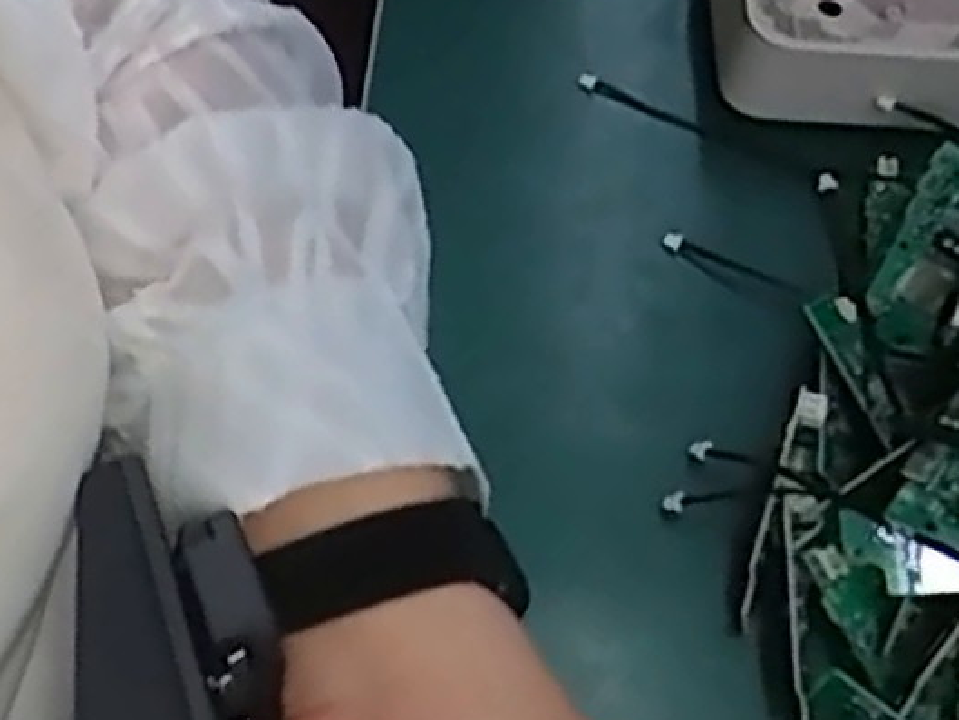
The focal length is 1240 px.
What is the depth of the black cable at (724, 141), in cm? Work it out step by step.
Edges: (576, 82), (840, 188)
Actual size ≈ 9.9 cm
Apparent size = √((840 − 576)² + (188 − 82)²) = 284 px
Distance = focal length × actual size ÷ apparent size = 1240 × 9.9 ÷ 284 = 43.2 cm
